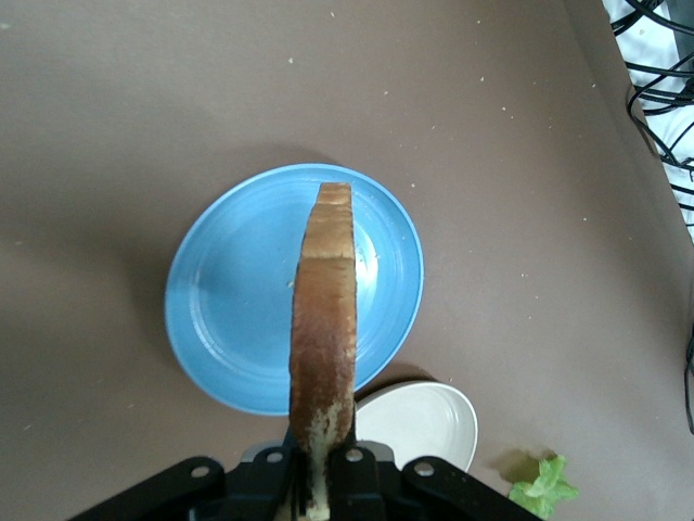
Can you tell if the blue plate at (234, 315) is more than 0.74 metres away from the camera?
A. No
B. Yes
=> A. No
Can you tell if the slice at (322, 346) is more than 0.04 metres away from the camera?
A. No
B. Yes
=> B. Yes
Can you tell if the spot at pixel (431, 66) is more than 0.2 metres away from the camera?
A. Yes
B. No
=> A. Yes
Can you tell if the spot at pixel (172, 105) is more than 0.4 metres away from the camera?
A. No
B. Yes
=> A. No
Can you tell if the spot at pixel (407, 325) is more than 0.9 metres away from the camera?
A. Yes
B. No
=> B. No
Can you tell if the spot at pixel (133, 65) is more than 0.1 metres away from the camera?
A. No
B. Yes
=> B. Yes
